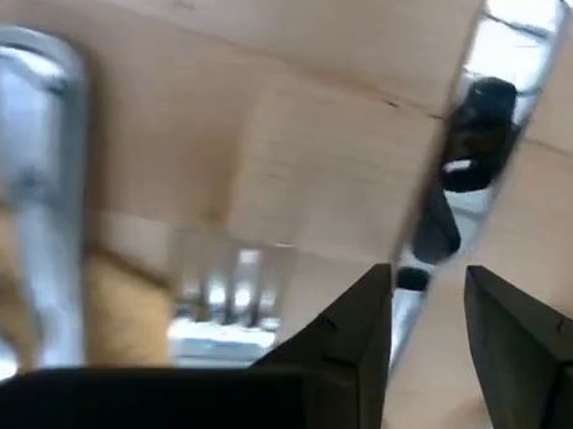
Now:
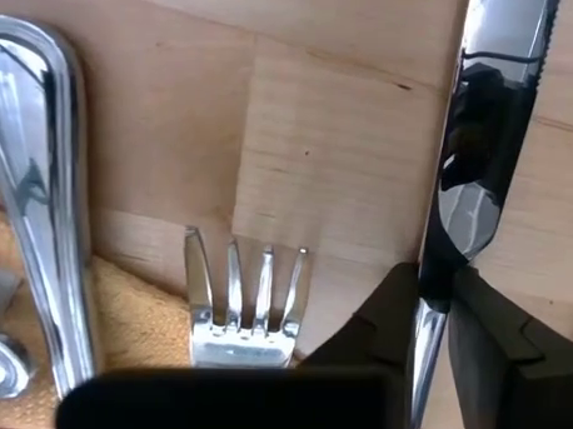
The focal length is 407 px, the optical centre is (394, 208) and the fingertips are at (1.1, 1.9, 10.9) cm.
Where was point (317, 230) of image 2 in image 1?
[306, 230]
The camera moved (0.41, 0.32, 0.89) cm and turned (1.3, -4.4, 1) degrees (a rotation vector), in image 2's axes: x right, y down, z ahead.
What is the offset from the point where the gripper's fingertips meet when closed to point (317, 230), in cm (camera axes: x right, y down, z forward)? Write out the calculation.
In image 1: (306, 230)
Lens distortion: small
Without the rotation = (306, 230) rotated by (-1.3, 4.4, -1) degrees = (339, 240)
Shift in x = 339 - 317 = 22 px
Pixels from centre = 339 - 394 = -55 px
Depth = (focal length * move right - pixels from centre * move ahead) / shift = (407 * 0.41 - (-55) * 0.89) / 22 = (166.87 - (-48.95)) / 22 = 215.82 / 22 = 9.8 cm
Right of the camera = (x - centre x) * depth / focal length = (317 - 394) * 9.8 / 407 = -1.9 cm
Down from the camera = (y - centre y) * depth / focal length = (230 - 208) * 9.8 / 407 = 0.5 cm
Offset = (right, down, depth) - fingertips = (-1.9, 0.5, 9.8) - (1.1, 1.9, 10.9) = (-3.0, -1.4, -1.1) cm
Would closing now pinch that exact spot? maybe
